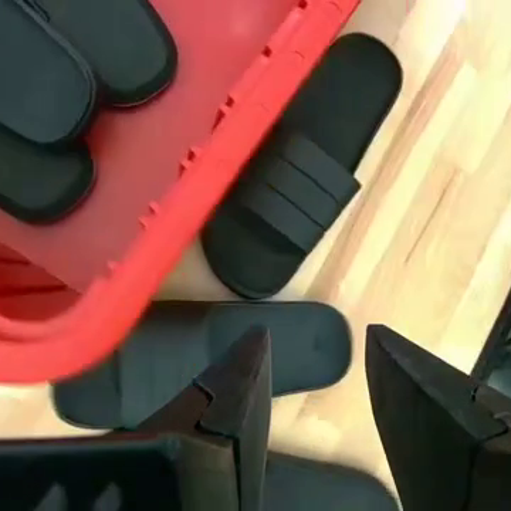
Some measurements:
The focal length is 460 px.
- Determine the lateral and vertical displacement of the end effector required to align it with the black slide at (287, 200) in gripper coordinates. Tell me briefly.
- Shift 0.1 inches left and 1.0 inches down.
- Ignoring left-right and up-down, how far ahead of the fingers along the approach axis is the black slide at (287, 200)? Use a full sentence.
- Along the gripper's pointing direction, the black slide at (287, 200) lies ahead of the fingertips by 10.4 inches.
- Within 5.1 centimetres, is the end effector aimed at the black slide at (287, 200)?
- Yes.
